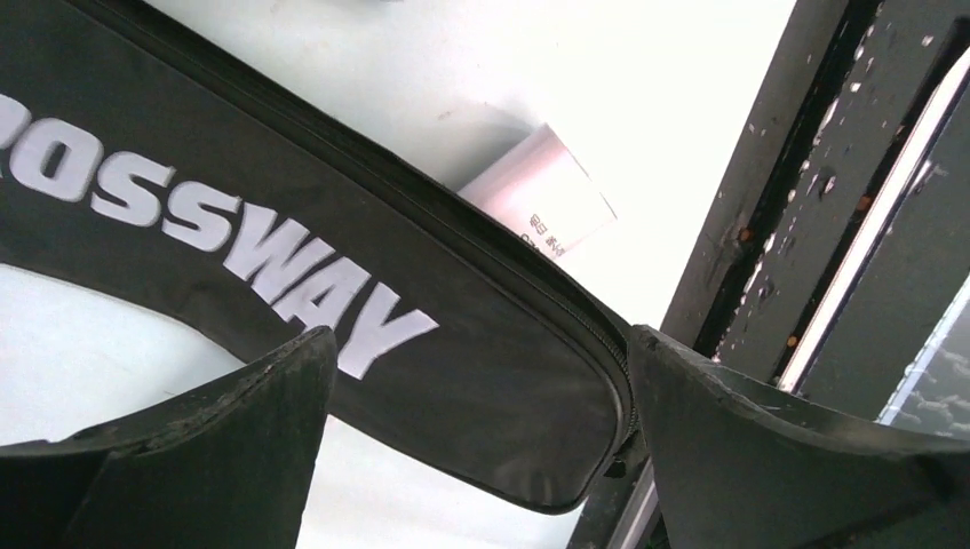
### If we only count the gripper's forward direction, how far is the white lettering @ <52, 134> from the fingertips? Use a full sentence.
Along the gripper's pointing direction, the white lettering @ <52, 134> lies ahead of the fingertips by 6.7 inches.

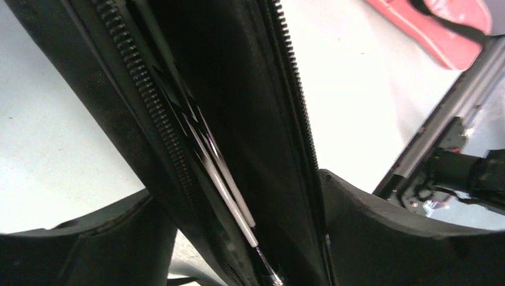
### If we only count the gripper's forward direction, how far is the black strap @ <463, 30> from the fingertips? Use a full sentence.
Along the gripper's pointing direction, the black strap @ <463, 30> lies ahead of the fingertips by 10.9 inches.

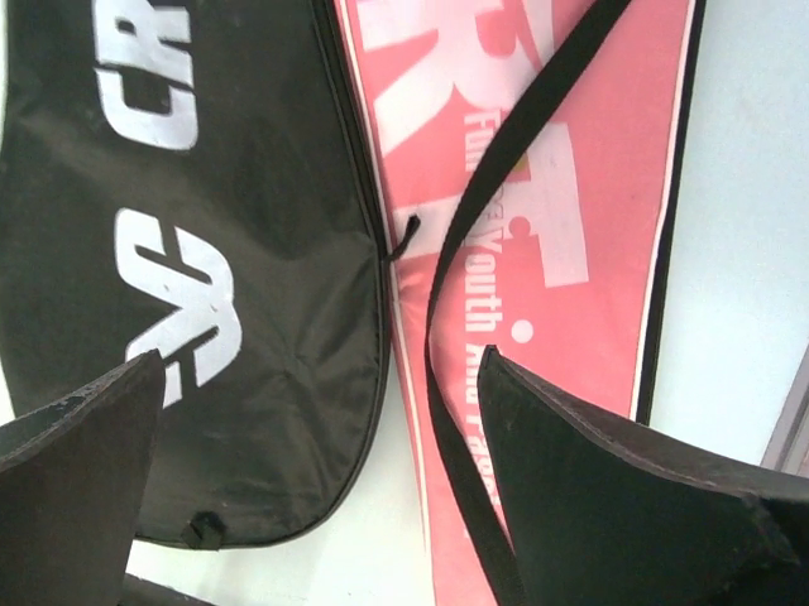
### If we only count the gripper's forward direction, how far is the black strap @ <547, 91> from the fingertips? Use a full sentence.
Along the gripper's pointing direction, the black strap @ <547, 91> lies ahead of the fingertips by 6.8 inches.

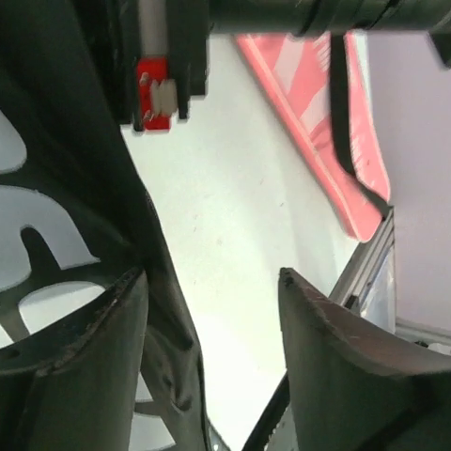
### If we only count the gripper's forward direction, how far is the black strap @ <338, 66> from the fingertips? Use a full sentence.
Along the gripper's pointing direction, the black strap @ <338, 66> lies ahead of the fingertips by 10.2 inches.

